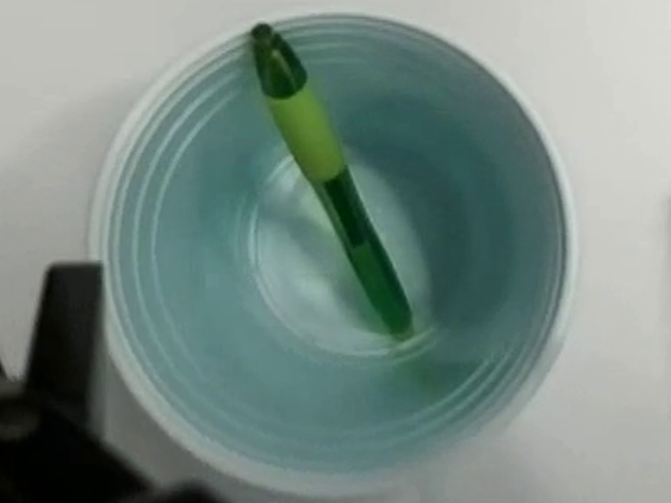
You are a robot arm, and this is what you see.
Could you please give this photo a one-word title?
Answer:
Container
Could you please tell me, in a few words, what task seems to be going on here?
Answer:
Possibly placing or retrieving a pen.
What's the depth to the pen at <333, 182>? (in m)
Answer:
0.280 metres
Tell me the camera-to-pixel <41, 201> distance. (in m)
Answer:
0.366 metres
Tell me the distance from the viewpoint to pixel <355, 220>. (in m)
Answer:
0.295 metres
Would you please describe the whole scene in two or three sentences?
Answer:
A green pen with a lighter green grip leans inside a round, light blue container, seen from above. The container stands on a plain, pale surface. Part of a dark gripper shows at the lower left.
